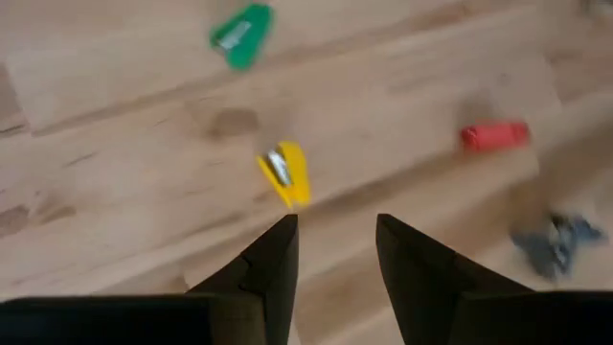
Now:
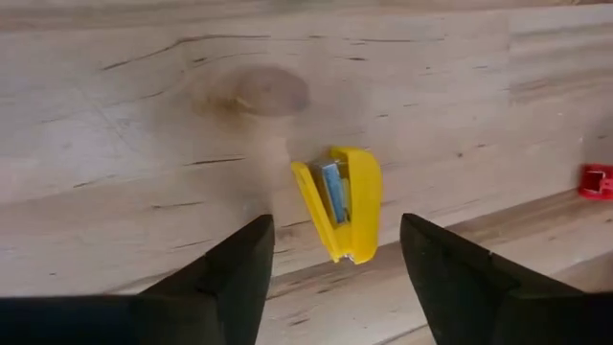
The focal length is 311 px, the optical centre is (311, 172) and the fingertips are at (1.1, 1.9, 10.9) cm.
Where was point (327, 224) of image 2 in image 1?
[279, 187]
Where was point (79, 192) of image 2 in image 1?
[142, 190]
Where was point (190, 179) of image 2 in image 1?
[200, 175]
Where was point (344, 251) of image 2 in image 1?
[293, 201]
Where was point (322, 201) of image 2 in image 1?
[274, 175]
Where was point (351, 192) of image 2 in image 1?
[289, 166]
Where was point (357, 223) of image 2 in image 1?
[297, 184]
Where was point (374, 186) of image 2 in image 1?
[301, 161]
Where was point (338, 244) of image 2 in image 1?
[288, 197]
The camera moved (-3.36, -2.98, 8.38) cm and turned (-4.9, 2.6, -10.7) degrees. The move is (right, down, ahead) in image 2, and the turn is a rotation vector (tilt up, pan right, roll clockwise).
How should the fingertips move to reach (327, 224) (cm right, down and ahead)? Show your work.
Same point in image 1: (279, 187)
Lens distortion: small
Corrected for the turn = (279, 187) rotated by (4.9, -2.6, 10.7) degrees = (265, 153)
Shift in y = 153 − 224 = -71 px
Pixels from centre = 153 − 172 = -19 px
Depth = (focal length × move down − pixels from centre × move ahead) / shift = (311 × (-2.98) − (-19) × 8.38) / (-71) = (-926.78 − (-159.22)) / (-71) = -767.56 / (-71) = 10.8 cm
Right of the camera = (x − centre x) × depth / focal length = (327 − 311) × 10.8 / 311 = 0.6 cm
Down from the camera = (y − centre y) × depth / focal length = (224 − 172) × 10.8 / 311 = 1.8 cm
From the fingertips = (right, down, depth) − fingertips = (0.6, 1.8, 10.8) − (1.1, 1.9, 10.9) = (-0.5, -0.1, -0.1) cm
Would the fingertips close on that exact spot? yes
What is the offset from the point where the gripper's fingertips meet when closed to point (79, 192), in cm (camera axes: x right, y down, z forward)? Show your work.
Same point in image 1: (142, 190)
Lens distortion: small
Corrected for the turn = (142, 190) rotated by (4.9, -2.6, 10.7) degrees = (125, 130)
Shift in y = 130 − 192 = -62 px
Pixels from centre = 130 − 172 = -42 px
Depth = (focal length × move down − pixels from centre × move ahead) / shift = (311 × (-2.98) − (-42) × 8.38) / (-62) = (-926.78 − (-351.96)) / (-62) = -574.82 / (-62) = 9.3 cm
Right of the camera = (x − centre x) × depth / focal length = (79 − 311) × 9.3 / 311 = -6.9 cm
Down from the camera = (y − centre y) × depth / focal length = (192 − 172) × 9.3 / 311 = 0.6 cm
From the fingertips = (right, down, depth) − fingertips = (-6.9, 0.6, 9.3) − (1.1, 1.9, 10.9) = (-8.0, -1.3, -1.6) cm
Would the fingertips close on that exact spot? no
